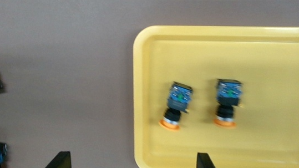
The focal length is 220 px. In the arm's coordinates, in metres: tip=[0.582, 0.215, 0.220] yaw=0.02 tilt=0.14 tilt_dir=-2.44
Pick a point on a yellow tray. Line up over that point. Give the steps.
Yellow tray: at (155, 46)
Where the gripper would land: (157, 88)
Error right in the image: about -0.004 m
Error up in the image: about 0.073 m
Image right, in the arm's axes = (cos(yaw), sin(yaw)) = (cos(0.02), sin(0.02)) = (1.000, 0.020)
Image up, in the arm's axes = (-sin(yaw), cos(yaw)) = (-0.020, 1.000)
Move = error right * image right + error up * image up = -0.004 * (1.000, 0.020) + 0.073 * (-0.020, 1.000) = (-0.005, 0.073) m
Target = tip + move = (0.582, 0.215) + (-0.005, 0.073) = (0.577, 0.288) m
Distance to move = sqrt((-0.005)^2 + 0.073^2) = 0.073 m
Lined up already (within 0.02 m)? 0.073 >= 0.02, so no
